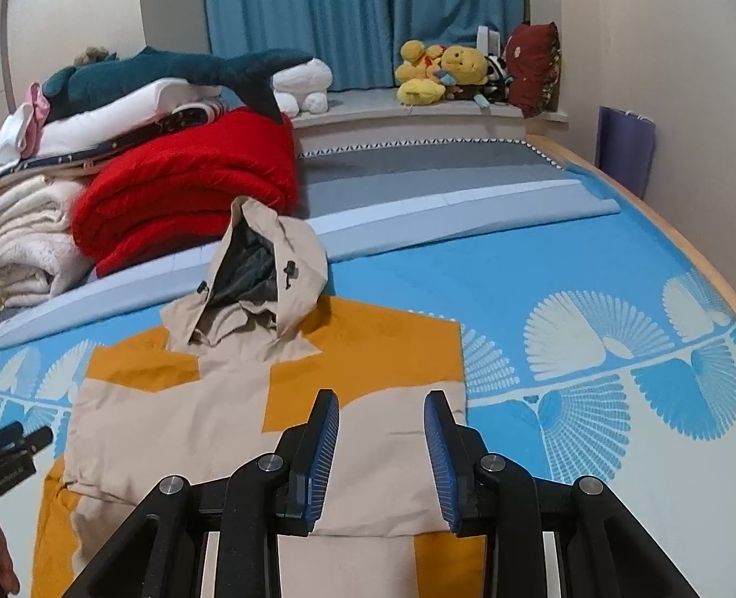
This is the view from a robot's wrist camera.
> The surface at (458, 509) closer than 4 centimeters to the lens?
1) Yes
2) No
2
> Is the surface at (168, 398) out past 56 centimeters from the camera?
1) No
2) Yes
1
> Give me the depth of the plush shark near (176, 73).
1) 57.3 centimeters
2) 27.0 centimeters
1
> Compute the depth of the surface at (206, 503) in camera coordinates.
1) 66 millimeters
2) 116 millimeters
1
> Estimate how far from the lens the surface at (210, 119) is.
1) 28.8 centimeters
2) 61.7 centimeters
2
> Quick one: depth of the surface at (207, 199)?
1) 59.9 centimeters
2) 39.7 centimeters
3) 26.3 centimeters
1
